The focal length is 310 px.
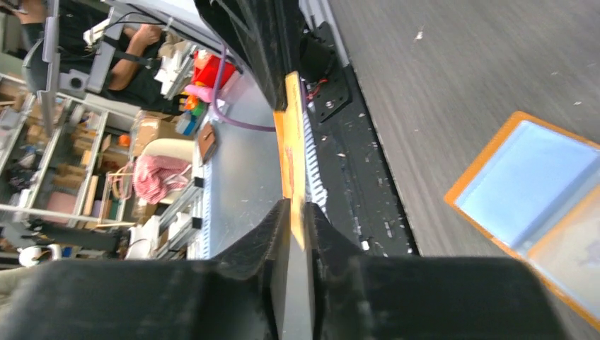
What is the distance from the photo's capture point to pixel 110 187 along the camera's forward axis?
3660mm

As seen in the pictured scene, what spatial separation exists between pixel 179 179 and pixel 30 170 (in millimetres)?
2927

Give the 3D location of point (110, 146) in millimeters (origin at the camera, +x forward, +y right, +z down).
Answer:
(3928, -2473, -322)

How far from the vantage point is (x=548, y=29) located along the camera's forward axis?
0.274m

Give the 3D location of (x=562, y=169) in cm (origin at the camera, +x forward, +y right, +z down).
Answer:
(23.3, 20.0, -0.1)

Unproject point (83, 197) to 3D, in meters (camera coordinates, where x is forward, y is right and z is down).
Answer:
(3.448, -2.480, 0.297)

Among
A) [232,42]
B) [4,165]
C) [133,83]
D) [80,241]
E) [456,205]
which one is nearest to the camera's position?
[232,42]

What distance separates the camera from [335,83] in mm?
480

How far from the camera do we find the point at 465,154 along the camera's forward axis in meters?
0.302

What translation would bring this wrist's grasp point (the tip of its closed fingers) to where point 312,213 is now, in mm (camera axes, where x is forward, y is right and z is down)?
(-29, 7, 0)

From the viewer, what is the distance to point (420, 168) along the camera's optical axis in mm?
338

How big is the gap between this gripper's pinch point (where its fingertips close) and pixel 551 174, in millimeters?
218

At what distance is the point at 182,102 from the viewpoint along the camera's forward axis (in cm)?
154.1

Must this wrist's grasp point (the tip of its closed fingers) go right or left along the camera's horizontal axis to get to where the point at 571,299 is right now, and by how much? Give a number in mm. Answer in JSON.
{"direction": "right", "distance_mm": 192}

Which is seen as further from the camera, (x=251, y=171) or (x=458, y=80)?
(x=251, y=171)

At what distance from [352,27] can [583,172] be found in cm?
38.3

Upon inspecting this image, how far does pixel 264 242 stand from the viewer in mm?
90

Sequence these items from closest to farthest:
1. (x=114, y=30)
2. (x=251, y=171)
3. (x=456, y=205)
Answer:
(x=456, y=205), (x=251, y=171), (x=114, y=30)

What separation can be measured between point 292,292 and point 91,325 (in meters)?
0.439

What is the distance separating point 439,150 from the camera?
32.6 cm

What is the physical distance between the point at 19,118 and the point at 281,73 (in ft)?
14.750

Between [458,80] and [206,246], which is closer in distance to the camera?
[458,80]

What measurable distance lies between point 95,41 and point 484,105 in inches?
32.18

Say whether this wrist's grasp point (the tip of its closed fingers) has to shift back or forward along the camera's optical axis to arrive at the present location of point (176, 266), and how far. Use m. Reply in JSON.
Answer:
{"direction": "back", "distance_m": 0.116}

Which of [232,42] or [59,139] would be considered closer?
[232,42]

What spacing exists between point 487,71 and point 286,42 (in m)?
0.258

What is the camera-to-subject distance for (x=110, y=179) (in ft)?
12.003
